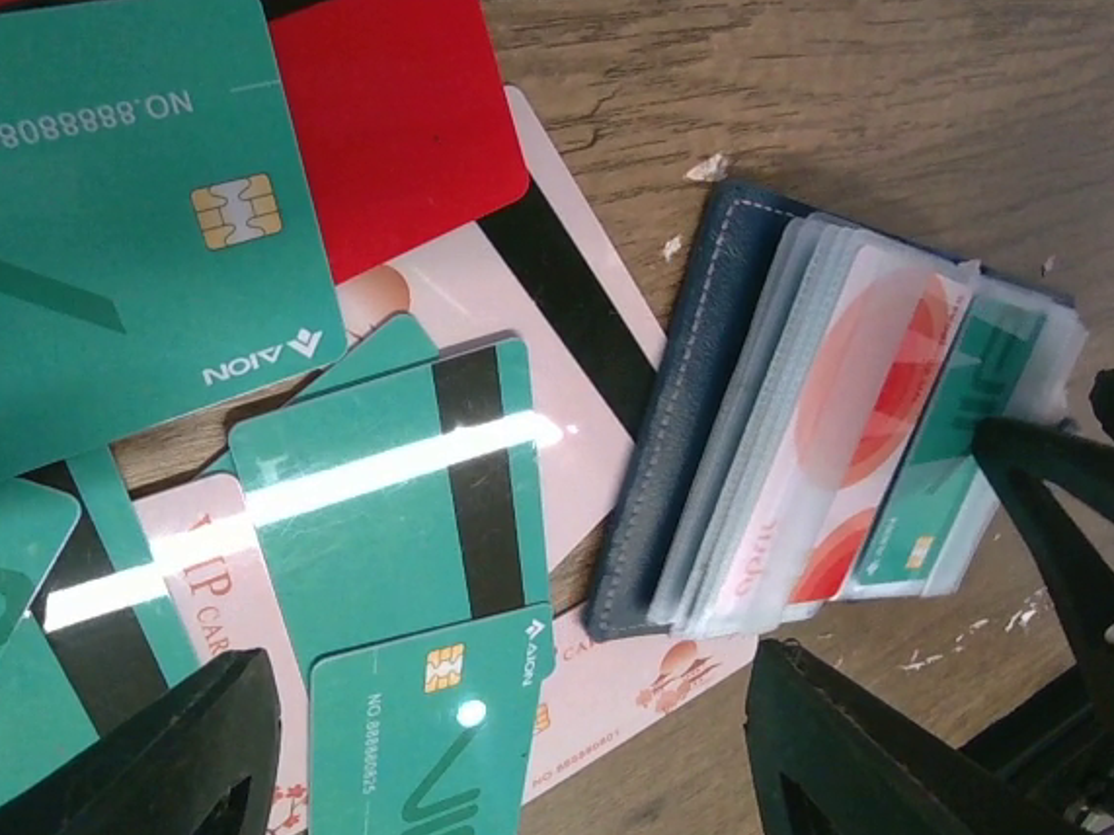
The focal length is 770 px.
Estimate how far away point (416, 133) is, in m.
0.117
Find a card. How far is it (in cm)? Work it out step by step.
Position in the image: (57, 211)
Edge pixels: (6, 16), (114, 440)
Apparent span = sqrt((114 - 6)**2 + (440 - 16)**2) = 438 px
Physical span ~ 5.4 cm
Depth = focal length * physical span / apparent span = 770 * 5.4 / 438 = 9.5 cm
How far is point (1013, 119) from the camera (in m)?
0.190
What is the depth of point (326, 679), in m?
0.146
